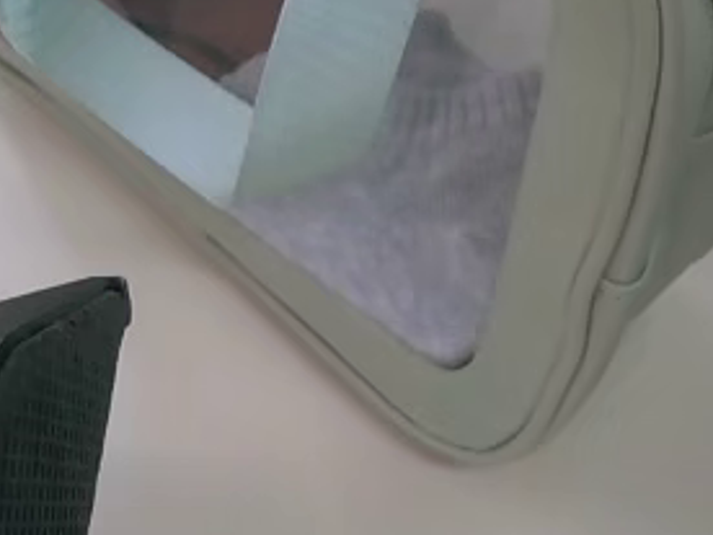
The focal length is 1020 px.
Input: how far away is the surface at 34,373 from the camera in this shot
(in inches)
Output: 3
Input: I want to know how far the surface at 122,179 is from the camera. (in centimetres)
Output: 31
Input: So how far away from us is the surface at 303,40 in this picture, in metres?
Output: 0.19
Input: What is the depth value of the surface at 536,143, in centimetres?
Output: 18
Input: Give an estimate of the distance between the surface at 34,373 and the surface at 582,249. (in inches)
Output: 5
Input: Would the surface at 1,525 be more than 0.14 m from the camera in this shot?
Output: no
